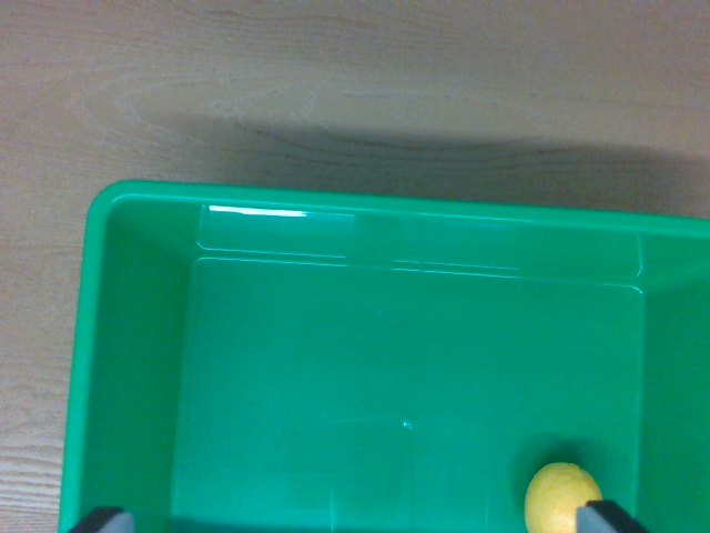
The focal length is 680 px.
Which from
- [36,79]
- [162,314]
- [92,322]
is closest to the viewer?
[92,322]

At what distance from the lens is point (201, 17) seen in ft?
1.73

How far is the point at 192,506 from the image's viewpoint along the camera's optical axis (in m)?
0.50

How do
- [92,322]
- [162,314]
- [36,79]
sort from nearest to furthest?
[92,322] → [162,314] → [36,79]

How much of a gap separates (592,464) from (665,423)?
62mm

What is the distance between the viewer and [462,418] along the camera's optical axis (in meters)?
0.51

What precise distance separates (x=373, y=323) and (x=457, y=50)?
0.22 meters

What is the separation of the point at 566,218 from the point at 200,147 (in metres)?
0.28

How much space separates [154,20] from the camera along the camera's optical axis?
52.7 cm

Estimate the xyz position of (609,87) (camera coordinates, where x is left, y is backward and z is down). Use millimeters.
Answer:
(-194, -531, -145)

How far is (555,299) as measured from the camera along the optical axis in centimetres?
51.5

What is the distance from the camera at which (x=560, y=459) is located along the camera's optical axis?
1.677 ft

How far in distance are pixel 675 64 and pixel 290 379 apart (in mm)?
384

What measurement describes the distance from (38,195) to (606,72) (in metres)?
0.45

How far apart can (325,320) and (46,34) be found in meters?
0.31

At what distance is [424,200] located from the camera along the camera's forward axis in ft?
1.27

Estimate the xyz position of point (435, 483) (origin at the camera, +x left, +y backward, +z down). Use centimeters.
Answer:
(-5.6, -50.8, 15.6)

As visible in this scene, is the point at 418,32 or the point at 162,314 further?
the point at 418,32

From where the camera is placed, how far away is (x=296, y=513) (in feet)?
1.65

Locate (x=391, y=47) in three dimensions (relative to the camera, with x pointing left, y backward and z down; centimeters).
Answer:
(-2.4, -52.9, -17.6)

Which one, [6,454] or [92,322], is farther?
[6,454]

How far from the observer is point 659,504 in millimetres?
486

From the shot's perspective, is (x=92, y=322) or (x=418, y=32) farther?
(x=418, y=32)
